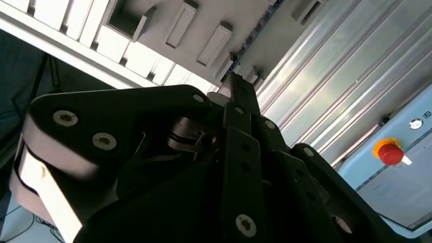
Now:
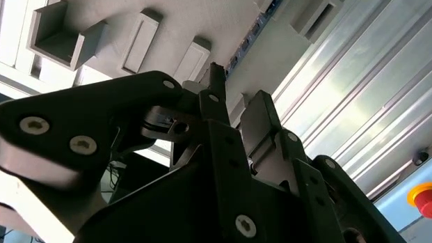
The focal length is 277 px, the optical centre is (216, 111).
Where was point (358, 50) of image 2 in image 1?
[338, 36]
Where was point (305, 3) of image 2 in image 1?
[301, 0]
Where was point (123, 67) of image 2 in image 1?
[166, 43]
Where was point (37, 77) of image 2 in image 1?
[95, 50]
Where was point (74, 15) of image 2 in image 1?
[132, 2]
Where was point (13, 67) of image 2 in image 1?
[77, 40]
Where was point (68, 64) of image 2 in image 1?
[131, 37]
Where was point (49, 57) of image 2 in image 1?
[118, 31]
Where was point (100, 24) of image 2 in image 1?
[152, 9]
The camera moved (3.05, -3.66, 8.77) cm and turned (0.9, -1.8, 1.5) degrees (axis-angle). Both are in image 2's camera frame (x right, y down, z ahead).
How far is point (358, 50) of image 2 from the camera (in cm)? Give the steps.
In image 1: (338, 36)
Lens distortion: small
Without the rotation = (338, 36) rotated by (-0.9, 1.8, -1.5) degrees = (346, 36)
Disparity in y = 36 − 50 = -14 px
Pixels from centre = 36 − 111 = -75 px
Depth = (focal length × move down − pixels from centre × move ahead) ÷ disparity = (277 × (-3.66) − (-75) × 8.77) ÷ (-14) = (-1013.82 − (-657.75)) ÷ (-14) = -356.07 ÷ (-14) = 25.4 cm
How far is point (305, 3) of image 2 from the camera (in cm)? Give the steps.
In image 1: (301, 0)
Lens distortion: small
Without the rotation = (301, 0) rotated by (-0.9, 1.8, -1.5) degrees = (307, 2)
Disparity in x = 307 − 305 = 2 px, too small to triangulate
Depth ≈ 21.8 cm
